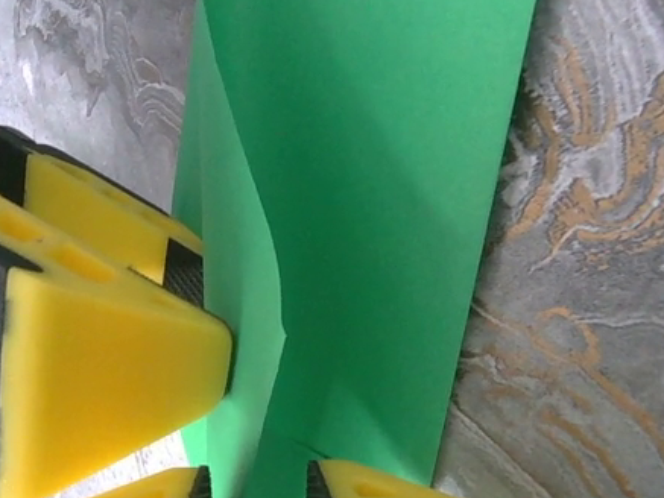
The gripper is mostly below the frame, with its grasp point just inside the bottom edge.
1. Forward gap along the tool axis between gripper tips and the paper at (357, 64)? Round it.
4 cm
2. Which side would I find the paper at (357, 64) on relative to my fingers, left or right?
right
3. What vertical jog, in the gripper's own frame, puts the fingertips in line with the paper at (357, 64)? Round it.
6 cm up
